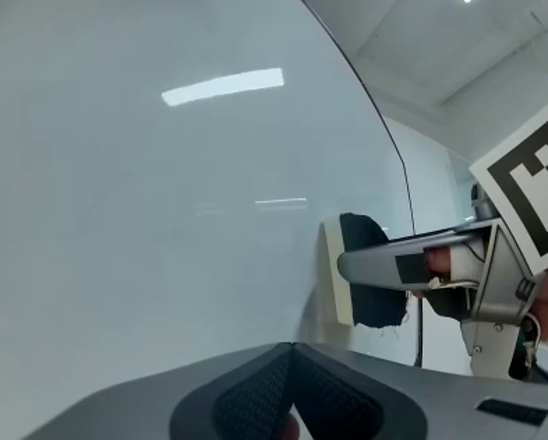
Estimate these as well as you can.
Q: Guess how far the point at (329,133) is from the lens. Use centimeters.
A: approx. 27cm
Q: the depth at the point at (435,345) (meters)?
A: approx. 0.90m
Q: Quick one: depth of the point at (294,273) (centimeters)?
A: approx. 16cm
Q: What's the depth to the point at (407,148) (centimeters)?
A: approx. 152cm
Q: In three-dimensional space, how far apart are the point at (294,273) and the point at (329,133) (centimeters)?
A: approx. 20cm
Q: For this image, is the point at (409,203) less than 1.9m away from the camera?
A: yes
